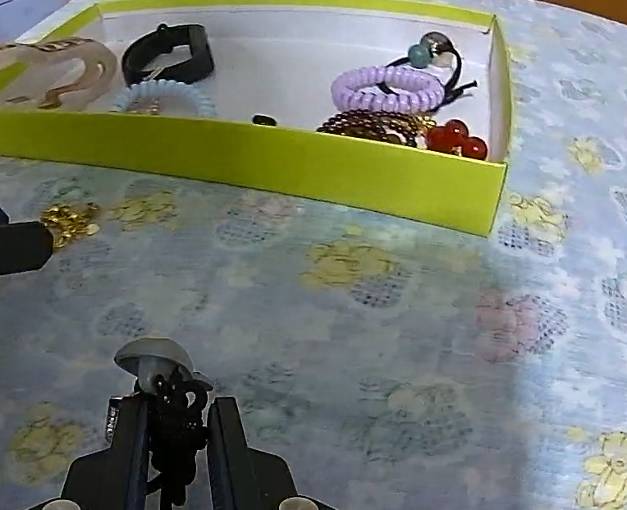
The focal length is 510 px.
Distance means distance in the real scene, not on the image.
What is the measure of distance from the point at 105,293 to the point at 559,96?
25.9cm

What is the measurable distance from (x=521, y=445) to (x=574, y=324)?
0.050 m

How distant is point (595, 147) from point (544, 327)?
0.123 m

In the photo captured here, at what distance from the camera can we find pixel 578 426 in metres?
0.132

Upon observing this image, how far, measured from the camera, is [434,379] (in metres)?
0.145

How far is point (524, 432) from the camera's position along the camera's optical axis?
132 millimetres

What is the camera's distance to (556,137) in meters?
0.230

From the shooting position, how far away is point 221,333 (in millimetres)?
157

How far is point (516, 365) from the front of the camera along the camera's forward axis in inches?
5.80

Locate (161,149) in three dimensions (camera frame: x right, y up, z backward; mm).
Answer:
(-62, 45, -202)

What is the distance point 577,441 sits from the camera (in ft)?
0.423

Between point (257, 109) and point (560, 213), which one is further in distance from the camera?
point (257, 109)

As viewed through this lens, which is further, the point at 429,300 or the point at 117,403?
the point at 429,300

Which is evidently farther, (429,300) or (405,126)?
(405,126)

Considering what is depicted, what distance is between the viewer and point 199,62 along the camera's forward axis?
26.2 centimetres

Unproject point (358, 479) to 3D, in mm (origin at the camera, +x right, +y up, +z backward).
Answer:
(14, -58, -125)

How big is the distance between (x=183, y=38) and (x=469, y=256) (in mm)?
228

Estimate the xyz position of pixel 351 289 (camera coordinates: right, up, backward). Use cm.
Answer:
(1.3, -1.1, -16.8)

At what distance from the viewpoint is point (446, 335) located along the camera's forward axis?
15.5 centimetres

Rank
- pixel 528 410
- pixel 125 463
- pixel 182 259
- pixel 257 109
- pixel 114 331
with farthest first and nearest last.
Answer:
pixel 257 109, pixel 182 259, pixel 114 331, pixel 528 410, pixel 125 463

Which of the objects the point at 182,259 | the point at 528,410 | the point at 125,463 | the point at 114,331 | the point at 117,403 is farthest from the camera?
the point at 182,259

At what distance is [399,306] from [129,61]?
216 millimetres

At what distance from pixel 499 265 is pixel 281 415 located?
0.094m
